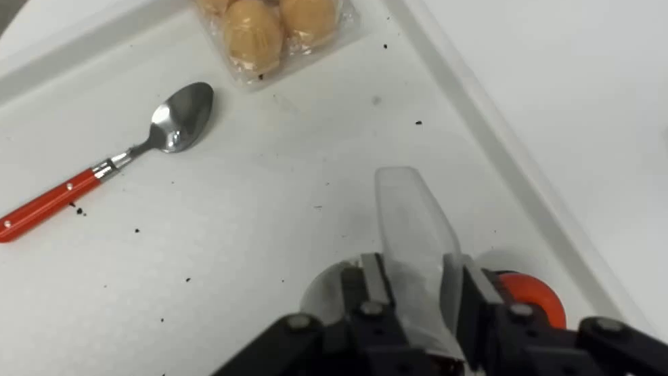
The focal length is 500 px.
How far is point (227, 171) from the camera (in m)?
0.378
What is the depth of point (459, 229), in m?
0.372
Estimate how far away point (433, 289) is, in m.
0.157
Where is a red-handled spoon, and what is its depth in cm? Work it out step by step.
Location: (105, 167)
Edges: (12, 241), (214, 96)
Span in the image = √((214 - 12)² + (241 - 96)²) = 249 px
Actual span ≈ 18.3 cm
Depth = focal length × actual span / span in the image = 500 × 18.3 / 249 = 36.7 cm
